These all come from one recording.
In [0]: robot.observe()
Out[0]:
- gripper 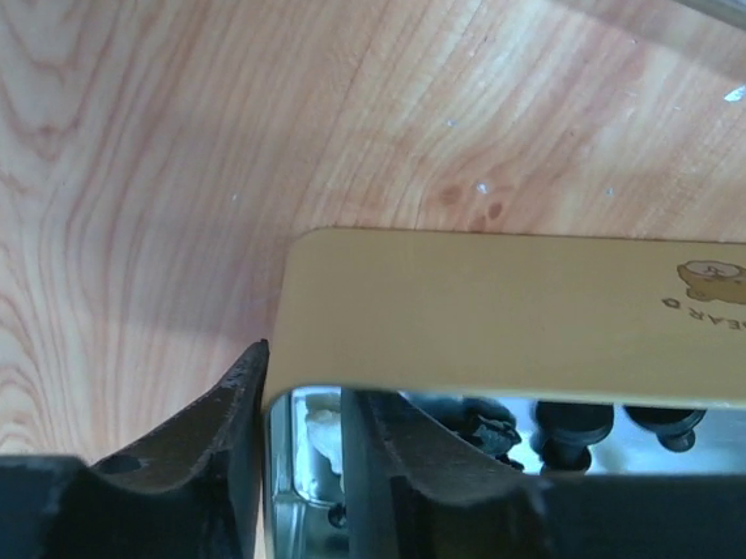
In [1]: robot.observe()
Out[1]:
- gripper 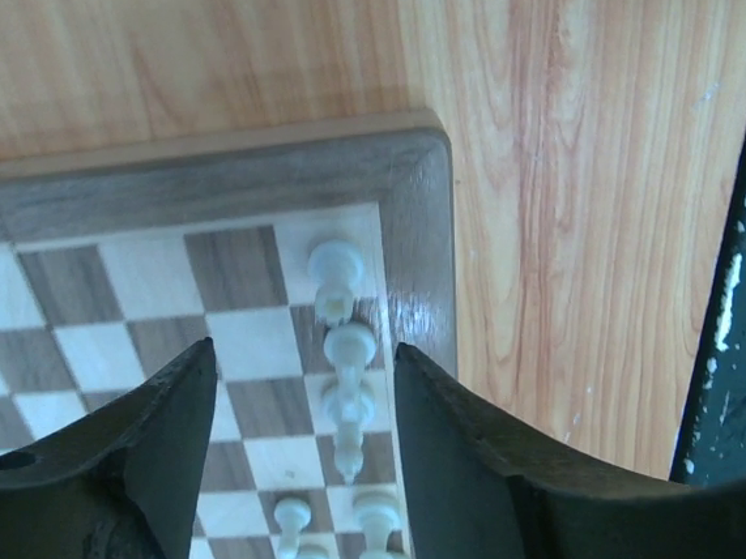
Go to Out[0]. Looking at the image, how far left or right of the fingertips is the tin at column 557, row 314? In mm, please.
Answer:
Around 50 mm right.
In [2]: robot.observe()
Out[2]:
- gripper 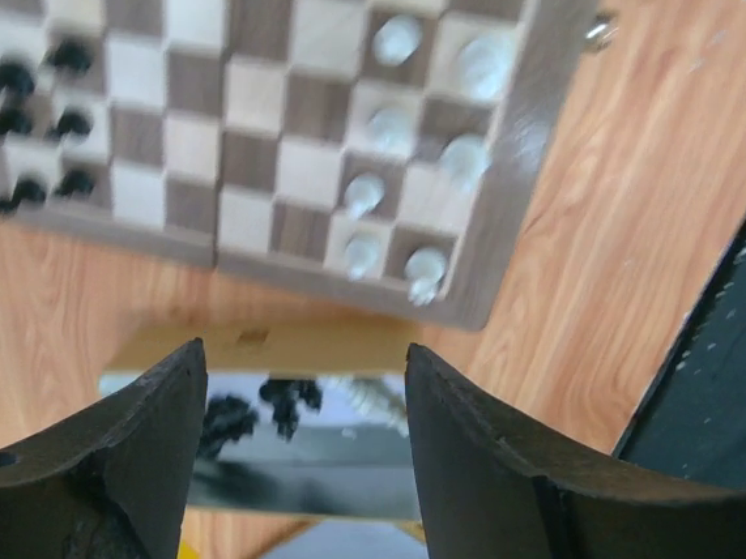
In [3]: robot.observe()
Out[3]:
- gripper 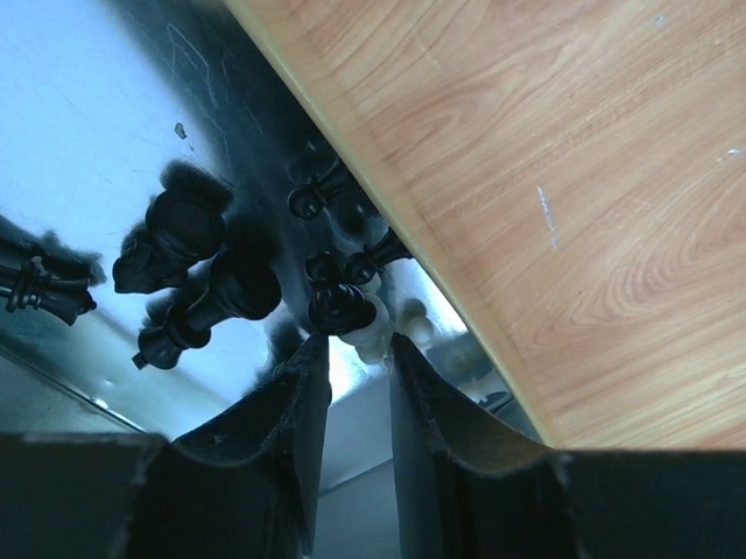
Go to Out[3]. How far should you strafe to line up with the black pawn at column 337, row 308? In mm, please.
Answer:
For the black pawn at column 337, row 308: 6 mm left.
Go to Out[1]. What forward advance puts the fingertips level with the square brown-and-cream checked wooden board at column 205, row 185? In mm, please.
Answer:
Something like 51 mm.
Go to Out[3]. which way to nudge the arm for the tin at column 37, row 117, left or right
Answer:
For the tin at column 37, row 117, it's left.
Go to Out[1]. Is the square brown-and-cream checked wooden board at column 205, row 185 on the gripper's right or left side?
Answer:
Left, I think.
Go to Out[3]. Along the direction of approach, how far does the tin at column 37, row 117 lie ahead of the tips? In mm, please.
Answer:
Close to 15 mm.
